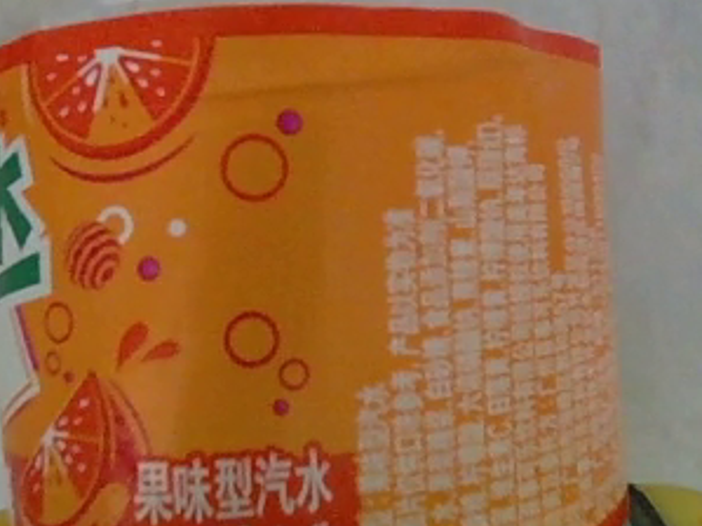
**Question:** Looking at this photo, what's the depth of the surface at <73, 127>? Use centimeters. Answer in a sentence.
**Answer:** Seen from the camera, the surface at <73, 127> lies at a depth of 6.0 centimeters.

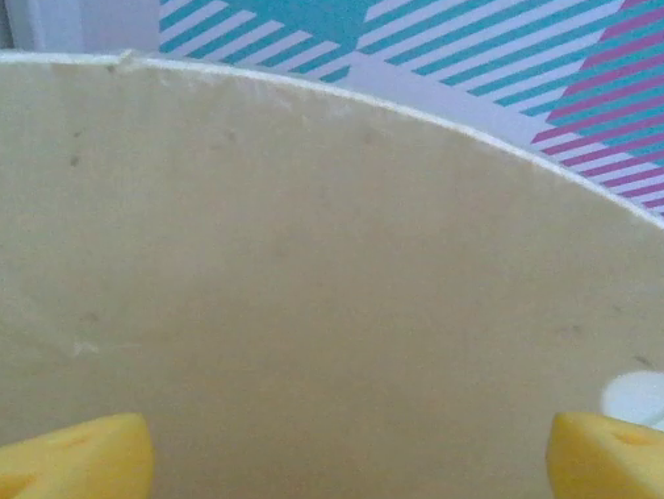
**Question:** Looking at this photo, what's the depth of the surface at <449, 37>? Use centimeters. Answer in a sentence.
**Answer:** Seen from the camera, the surface at <449, 37> lies at a depth of 20.5 centimeters.

